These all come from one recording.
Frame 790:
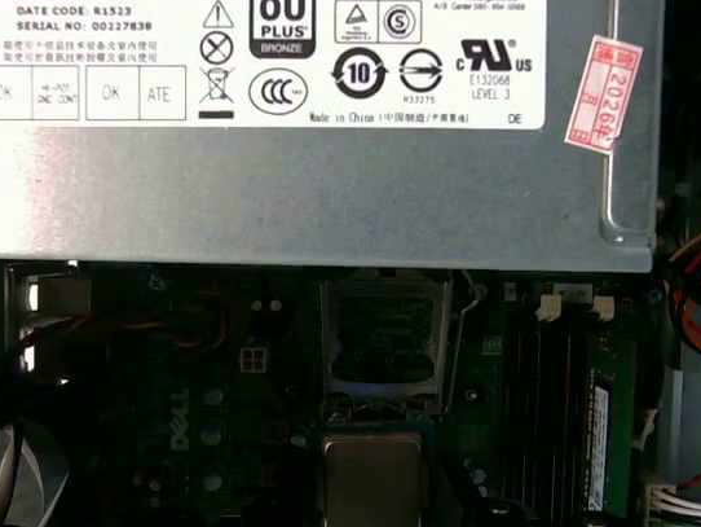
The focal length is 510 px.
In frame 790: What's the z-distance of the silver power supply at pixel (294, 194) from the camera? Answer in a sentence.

Seen from the camera, the silver power supply at pixel (294, 194) lies at a depth of 6.8 cm.

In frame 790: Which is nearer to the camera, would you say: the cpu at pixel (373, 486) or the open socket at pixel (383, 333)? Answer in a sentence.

The nearer to the camera, of the cpu at pixel (373, 486) and the open socket at pixel (383, 333), is the cpu.

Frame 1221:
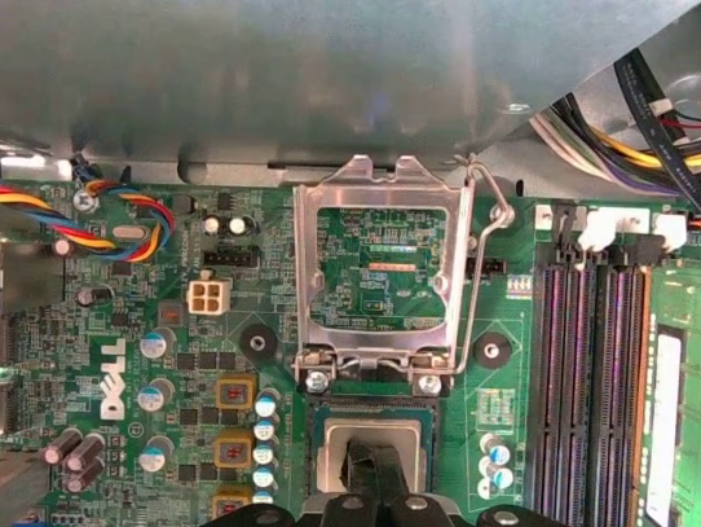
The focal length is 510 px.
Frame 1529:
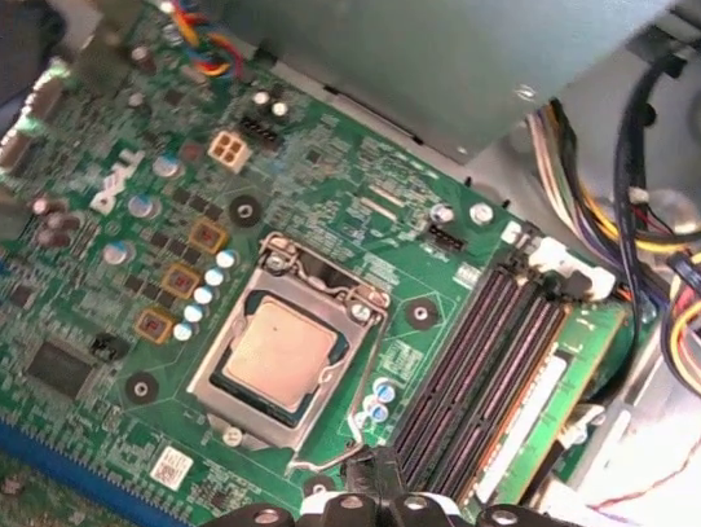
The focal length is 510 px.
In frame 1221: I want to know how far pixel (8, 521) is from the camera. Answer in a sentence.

The estimated depth of pixel (8, 521) from the camera is 14.1 cm.

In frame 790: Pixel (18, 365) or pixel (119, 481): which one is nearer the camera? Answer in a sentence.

Of pixel (18, 365) and pixel (119, 481), the camera is closer to pixel (18, 365).

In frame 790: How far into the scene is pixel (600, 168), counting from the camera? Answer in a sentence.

The estimated depth of pixel (600, 168) from the camera is 6.9 cm.

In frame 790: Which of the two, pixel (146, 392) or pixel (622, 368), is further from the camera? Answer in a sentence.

Between pixel (146, 392) and pixel (622, 368), the object deeper in the scene is pixel (146, 392).

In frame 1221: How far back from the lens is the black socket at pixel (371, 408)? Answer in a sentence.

The range from the camera to the black socket at pixel (371, 408) is 16.1 cm.

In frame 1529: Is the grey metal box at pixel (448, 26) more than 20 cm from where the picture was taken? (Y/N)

N

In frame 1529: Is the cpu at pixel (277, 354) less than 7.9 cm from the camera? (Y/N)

N

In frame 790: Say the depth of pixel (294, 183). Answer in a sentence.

The camera sees pixel (294, 183) at a depth of 6.8 cm.

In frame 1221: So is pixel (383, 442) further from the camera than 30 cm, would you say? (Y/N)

N

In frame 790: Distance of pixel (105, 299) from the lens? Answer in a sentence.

The camera depth at pixel (105, 299) is 19.3 cm.

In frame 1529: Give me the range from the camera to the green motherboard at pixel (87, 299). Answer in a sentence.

Seen from the camera, the green motherboard at pixel (87, 299) lies at a depth of 18.6 cm.

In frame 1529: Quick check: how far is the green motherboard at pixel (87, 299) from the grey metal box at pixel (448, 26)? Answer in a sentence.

The estimated distance from the grey metal box at pixel (448, 26) to the green motherboard at pixel (87, 299) is 15.3 cm.

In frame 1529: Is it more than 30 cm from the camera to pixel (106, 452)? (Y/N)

N

